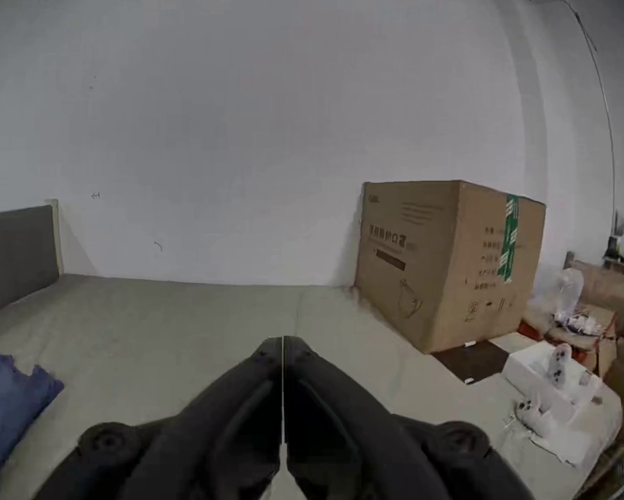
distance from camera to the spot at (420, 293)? 72.6 centimeters from the camera.
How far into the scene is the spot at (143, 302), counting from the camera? Somewhere near 76.5 centimeters.
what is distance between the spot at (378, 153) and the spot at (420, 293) It's about 70.4 centimeters.
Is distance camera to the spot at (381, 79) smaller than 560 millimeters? No.
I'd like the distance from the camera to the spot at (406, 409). I'd estimate 44.9 centimeters.
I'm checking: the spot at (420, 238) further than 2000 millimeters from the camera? No.
